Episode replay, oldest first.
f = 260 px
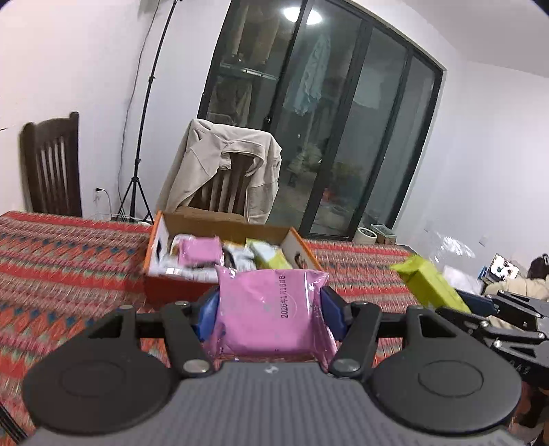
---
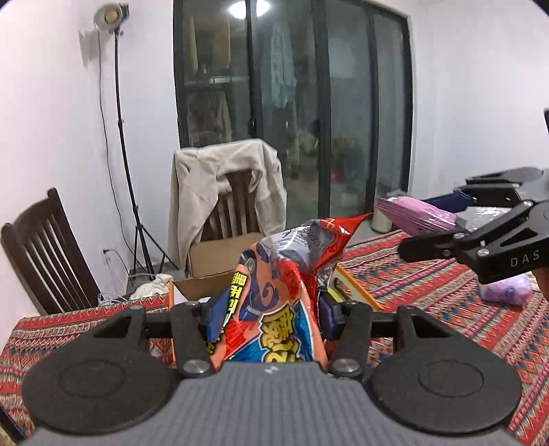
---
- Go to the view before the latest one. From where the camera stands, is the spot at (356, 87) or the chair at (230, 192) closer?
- The chair at (230, 192)
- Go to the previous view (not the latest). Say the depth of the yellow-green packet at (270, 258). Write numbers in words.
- Fifty-three centimetres
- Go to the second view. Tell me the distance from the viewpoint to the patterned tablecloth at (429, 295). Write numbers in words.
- Forty-eight centimetres
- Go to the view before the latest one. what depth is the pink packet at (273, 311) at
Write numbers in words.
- Twelve centimetres
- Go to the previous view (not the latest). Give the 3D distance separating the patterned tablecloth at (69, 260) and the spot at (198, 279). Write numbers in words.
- Twenty-nine centimetres
